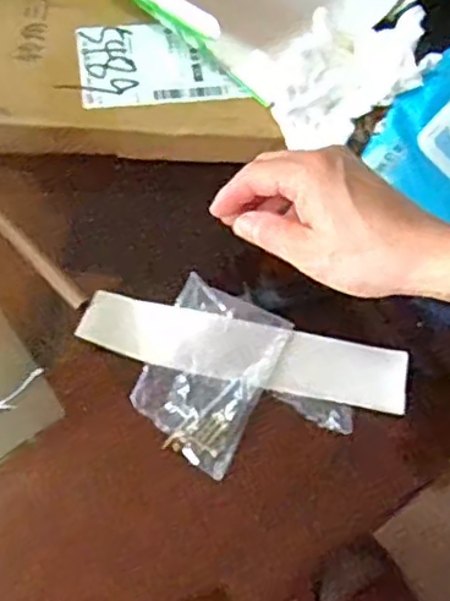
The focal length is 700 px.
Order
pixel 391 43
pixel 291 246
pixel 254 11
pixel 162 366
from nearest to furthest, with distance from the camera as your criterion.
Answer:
pixel 291 246, pixel 162 366, pixel 391 43, pixel 254 11

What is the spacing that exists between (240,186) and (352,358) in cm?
13.2

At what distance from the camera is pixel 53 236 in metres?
0.82

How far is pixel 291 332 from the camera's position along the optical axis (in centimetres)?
45.4

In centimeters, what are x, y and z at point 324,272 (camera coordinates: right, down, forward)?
(5.4, -1.6, 38.8)

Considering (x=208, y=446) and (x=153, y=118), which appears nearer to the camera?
(x=208, y=446)

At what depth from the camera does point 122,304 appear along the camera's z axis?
1.523ft

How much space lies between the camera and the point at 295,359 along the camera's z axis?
453 millimetres

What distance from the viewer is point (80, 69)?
49.7 cm

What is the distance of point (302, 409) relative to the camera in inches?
17.57

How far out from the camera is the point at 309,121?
0.49 metres

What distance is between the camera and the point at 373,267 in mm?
374

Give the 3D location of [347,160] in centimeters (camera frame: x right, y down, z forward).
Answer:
(6.7, -7.6, 38.3)

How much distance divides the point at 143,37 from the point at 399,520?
0.67 meters

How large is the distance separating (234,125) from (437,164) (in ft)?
0.46

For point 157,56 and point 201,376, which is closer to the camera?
point 201,376

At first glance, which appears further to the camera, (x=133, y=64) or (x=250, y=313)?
(x=133, y=64)

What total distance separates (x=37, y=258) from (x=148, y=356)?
0.10 meters

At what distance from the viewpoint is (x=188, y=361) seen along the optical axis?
442 millimetres

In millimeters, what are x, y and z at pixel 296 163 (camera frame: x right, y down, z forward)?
(40, -76, 389)

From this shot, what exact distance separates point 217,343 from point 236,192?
0.309 feet

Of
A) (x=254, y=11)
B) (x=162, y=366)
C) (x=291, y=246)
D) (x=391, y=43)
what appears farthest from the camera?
(x=254, y=11)

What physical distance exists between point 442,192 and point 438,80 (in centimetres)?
9.5
